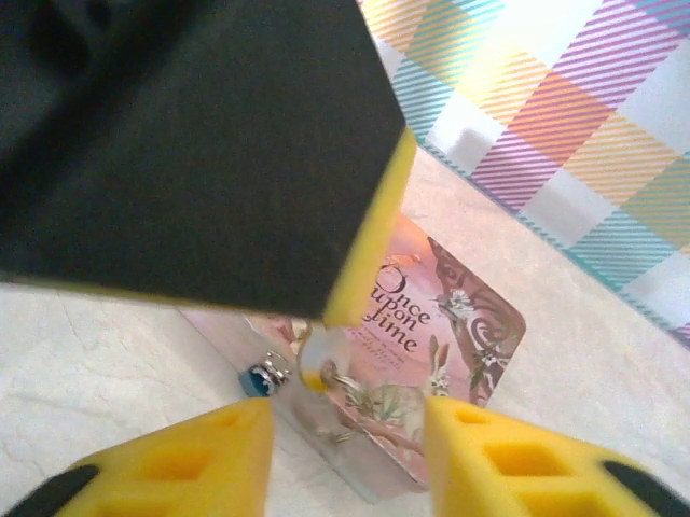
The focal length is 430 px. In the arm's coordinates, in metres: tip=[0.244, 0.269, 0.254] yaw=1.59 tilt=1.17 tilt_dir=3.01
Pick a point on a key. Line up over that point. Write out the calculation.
Key: pixel (321, 360)
Where the gripper would land: below the image
Error right in the image: about 0.039 m
Error up in the image: about 0.091 m
Image right, in the arm's axes = (cos(yaw), sin(yaw)) = (cos(1.59), sin(1.59)) = (-0.019, 1.000)
Image up, in the arm's axes = (-sin(yaw), cos(yaw)) = (-1.000, -0.019)
Move = error right * image right + error up * image up = 0.039 * (-0.019, 1.000) + 0.091 * (-1.000, -0.019) = (-0.092, 0.037) m
Target = tip + move = (0.244, 0.269) + (-0.092, 0.037) = (0.152, 0.306) m
Distance to move = sqrt((-0.092)^2 + 0.037^2) = 0.099 m
Lined up before moving (within 0.02 m)? 0.099 >= 0.02, so no
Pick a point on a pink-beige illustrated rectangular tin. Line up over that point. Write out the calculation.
Pink-beige illustrated rectangular tin: pixel (458, 323)
Where the gripper would land: below the image
Error right in the image: about 0.148 m
Error up in the image: about 0.138 m
Image right, in the arm's axes = (cos(yaw), sin(yaw)) = (cos(1.59), sin(1.59)) = (-0.019, 1.000)
Image up, in the arm's axes = (-sin(yaw), cos(yaw)) = (-1.000, -0.019)
Move = error right * image right + error up * image up = 0.148 * (-0.019, 1.000) + 0.138 * (-1.000, -0.019) = (-0.141, 0.145) m
Target = tip + move = (0.244, 0.269) + (-0.141, 0.145) = (0.103, 0.414) m
Distance to move = sqrt((-0.141)^2 + 0.145^2) = 0.202 m
Lined up before moving (within 0.02 m)? 0.202 >= 0.02, so no
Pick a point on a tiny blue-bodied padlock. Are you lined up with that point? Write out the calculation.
Tiny blue-bodied padlock: pixel (262, 379)
Where the gripper would land: below the image
Error right in the image: about 0.008 m
Error up in the image: about 0.090 m
Image right, in the arm's axes = (cos(yaw), sin(yaw)) = (cos(1.59), sin(1.59)) = (-0.019, 1.000)
Image up, in the arm's axes = (-sin(yaw), cos(yaw)) = (-1.000, -0.019)
Move = error right * image right + error up * image up = 0.008 * (-0.019, 1.000) + 0.090 * (-1.000, -0.019) = (-0.090, 0.006) m
Target = tip + move = (0.244, 0.269) + (-0.090, 0.006) = (0.154, 0.275) m
Distance to move = sqrt((-0.090)^2 + 0.006^2) = 0.090 m
Lined up (within 0.02 m)? 0.090 >= 0.02, so no
